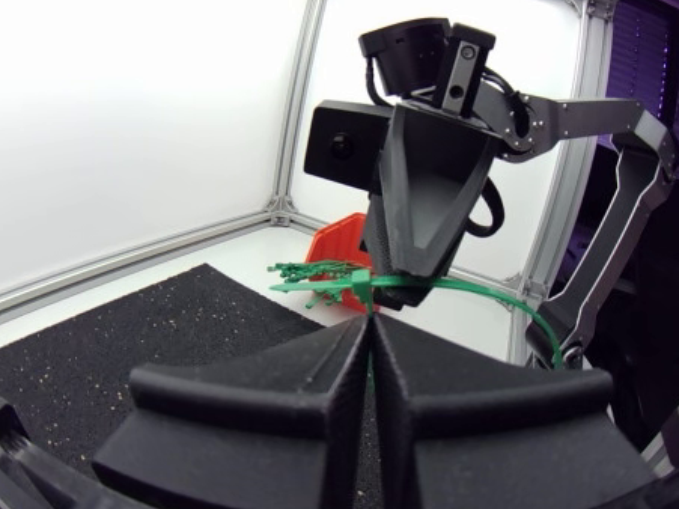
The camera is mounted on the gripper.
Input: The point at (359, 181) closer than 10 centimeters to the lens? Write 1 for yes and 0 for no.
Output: 0
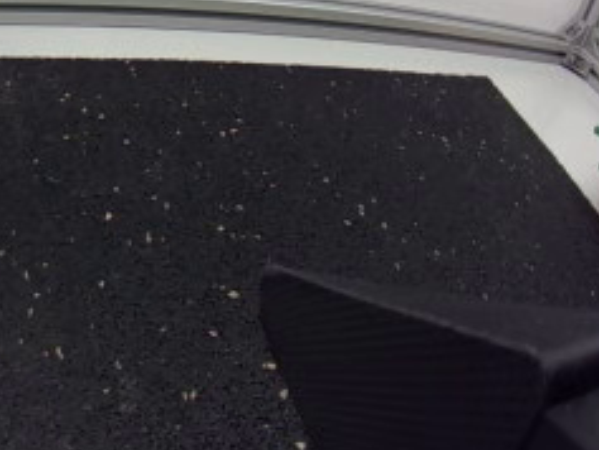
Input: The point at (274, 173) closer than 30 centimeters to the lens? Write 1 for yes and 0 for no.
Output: 0
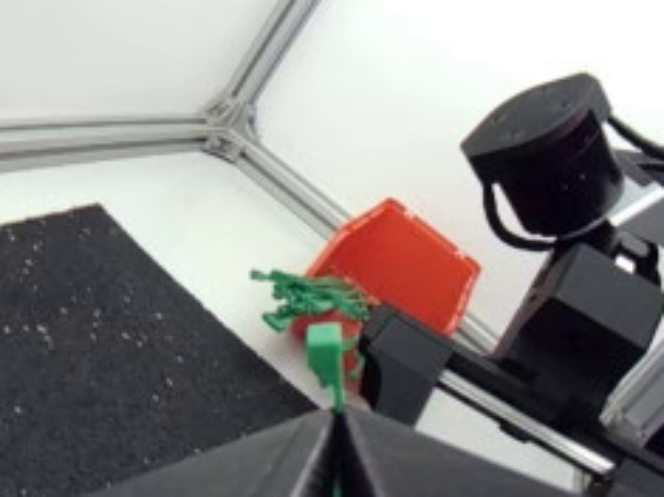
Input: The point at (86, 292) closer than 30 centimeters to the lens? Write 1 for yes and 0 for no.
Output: 0
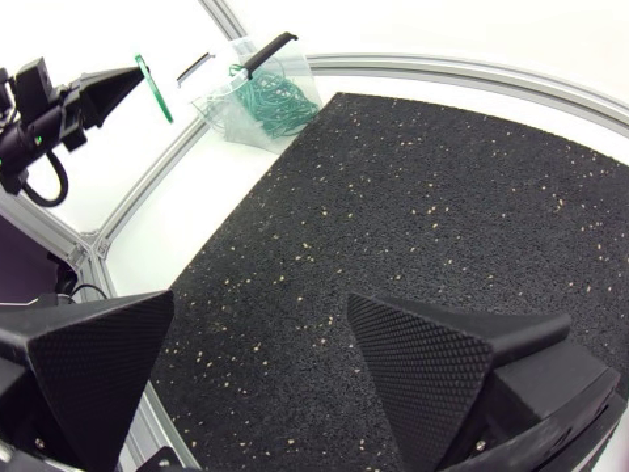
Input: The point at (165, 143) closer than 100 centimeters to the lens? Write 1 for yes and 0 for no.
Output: 1
